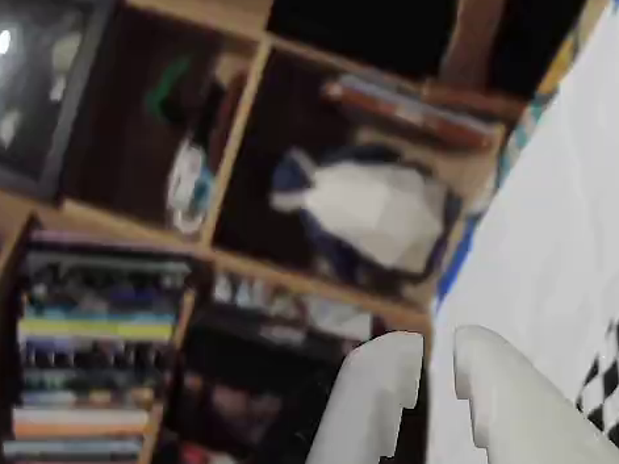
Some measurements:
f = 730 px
- How far is the spot at pixel (x=586, y=161) from where the picture was taken?
- 0.50 m
- What's the spatial distance between the spot at pixel (x=70, y=100) and the spot at pixel (x=221, y=367)?
- 0.58 m
- camera to the spot at pixel (x=221, y=367) distance pls
- 1.16 m
- i need the depth for the spot at pixel (x=398, y=182)
- 1.36 m
- How far is the spot at pixel (x=70, y=100) from me, looking through this camera?
- 1.29 m
- From this vantage point, how far off is the spot at pixel (x=476, y=176)?
- 1.44 m
